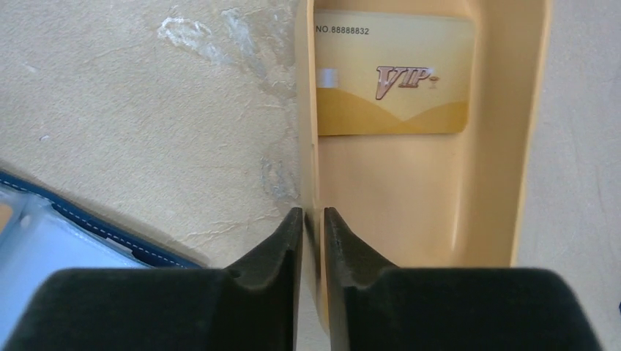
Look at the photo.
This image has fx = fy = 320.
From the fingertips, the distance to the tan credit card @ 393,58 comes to 8.1 cm.
